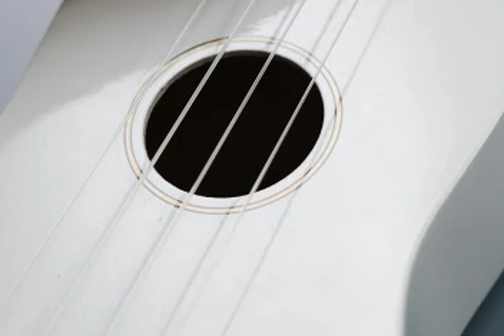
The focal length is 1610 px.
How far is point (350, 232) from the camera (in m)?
0.368
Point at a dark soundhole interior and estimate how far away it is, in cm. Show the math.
Position in the image: (245, 129)
Edges: (149, 155), (321, 96)
Span in the image = √((321 − 149)² + (155 − 96)²) = 182 px
Actual span ≈ 4.8 cm
Depth = focal length × actual span ÷ span in the image = 1610 × 4.8 ÷ 182 = 42.5 cm
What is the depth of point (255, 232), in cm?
37.1
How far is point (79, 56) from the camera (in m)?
0.418
